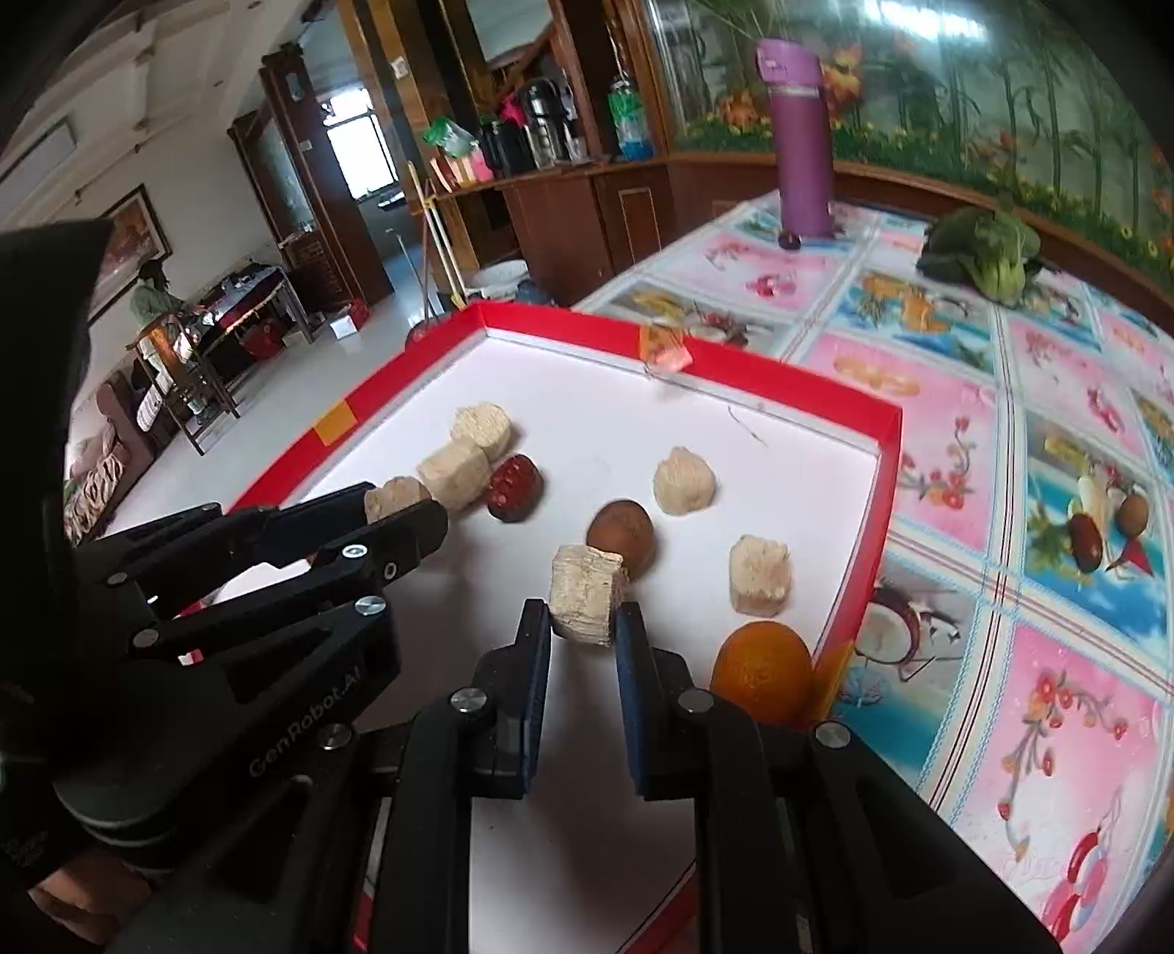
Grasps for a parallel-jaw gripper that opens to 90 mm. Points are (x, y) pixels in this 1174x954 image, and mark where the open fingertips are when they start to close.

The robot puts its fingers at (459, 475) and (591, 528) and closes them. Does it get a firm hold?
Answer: No

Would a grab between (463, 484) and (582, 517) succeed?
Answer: No

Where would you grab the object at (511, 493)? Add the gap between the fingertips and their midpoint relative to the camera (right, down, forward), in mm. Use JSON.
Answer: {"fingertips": [[481, 552], [550, 452]], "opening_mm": 56, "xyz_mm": [-26, 1, 184]}

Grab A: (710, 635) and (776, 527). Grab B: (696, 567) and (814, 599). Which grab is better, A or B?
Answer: B

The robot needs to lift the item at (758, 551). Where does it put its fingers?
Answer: [[696, 564], [815, 600]]

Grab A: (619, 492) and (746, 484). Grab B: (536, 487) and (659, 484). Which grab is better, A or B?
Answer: A

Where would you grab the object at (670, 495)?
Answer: [[628, 487], [739, 487]]

